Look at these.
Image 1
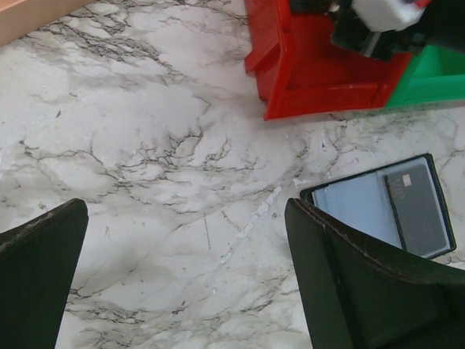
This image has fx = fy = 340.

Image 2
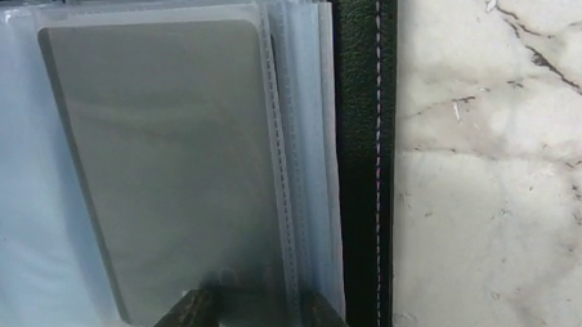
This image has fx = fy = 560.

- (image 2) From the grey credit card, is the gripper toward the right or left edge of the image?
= right
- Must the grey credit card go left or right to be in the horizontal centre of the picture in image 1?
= left
